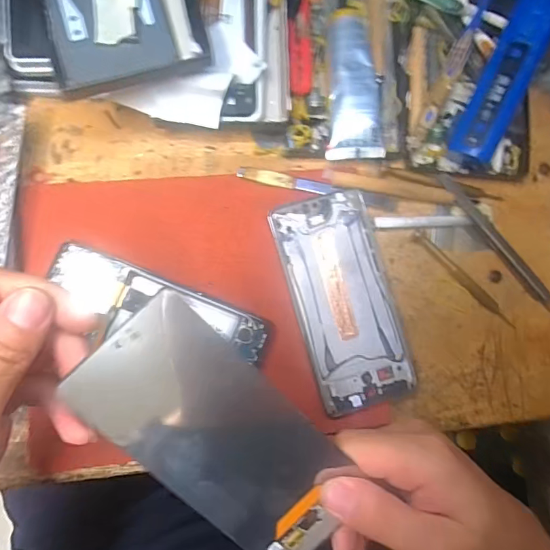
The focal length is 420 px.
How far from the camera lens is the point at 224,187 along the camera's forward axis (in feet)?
1.076

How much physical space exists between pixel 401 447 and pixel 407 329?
128 mm

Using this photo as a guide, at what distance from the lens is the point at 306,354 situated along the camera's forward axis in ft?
1.027

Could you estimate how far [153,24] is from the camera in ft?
0.906

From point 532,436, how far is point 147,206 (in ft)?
1.678

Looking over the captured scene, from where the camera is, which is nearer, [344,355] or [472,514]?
[472,514]

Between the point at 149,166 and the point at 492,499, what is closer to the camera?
the point at 492,499

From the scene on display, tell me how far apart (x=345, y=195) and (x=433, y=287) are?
10.3cm

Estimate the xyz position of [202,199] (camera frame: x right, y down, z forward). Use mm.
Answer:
(-56, -58, 327)

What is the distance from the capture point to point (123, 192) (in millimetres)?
326

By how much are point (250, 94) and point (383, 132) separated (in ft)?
0.373

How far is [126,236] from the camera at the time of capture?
31.8 centimetres

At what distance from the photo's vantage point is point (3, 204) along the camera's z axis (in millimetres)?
291

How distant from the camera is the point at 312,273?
0.320m

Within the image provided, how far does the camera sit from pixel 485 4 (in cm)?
33.4

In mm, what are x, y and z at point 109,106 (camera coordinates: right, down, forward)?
(-128, -131, 332)

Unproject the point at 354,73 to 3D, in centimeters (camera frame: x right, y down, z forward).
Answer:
(6.2, -15.5, 32.4)

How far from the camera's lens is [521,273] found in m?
0.333

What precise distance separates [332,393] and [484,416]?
125 mm

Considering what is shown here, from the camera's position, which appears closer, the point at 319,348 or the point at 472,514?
the point at 472,514

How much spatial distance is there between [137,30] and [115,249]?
0.147 meters
